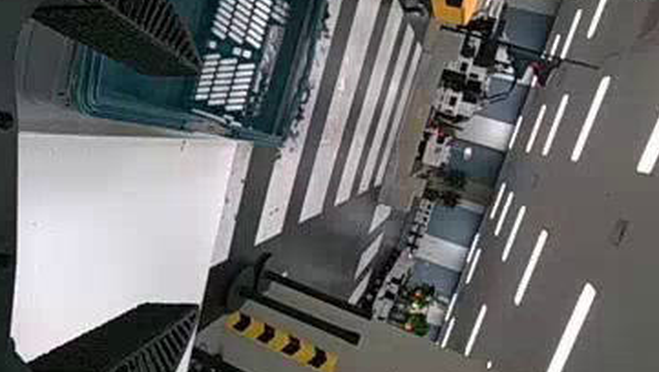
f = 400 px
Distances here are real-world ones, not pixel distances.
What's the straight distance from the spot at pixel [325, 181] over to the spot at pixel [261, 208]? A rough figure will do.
1.2 m
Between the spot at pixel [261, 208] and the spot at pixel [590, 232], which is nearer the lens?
the spot at pixel [261, 208]
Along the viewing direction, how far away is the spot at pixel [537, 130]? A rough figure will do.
9.6 m
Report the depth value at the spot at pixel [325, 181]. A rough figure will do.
3.8 m
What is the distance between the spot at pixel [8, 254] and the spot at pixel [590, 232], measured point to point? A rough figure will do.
5.0 m
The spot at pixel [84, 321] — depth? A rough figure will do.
0.5 m
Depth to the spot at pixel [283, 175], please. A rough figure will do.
2.8 m
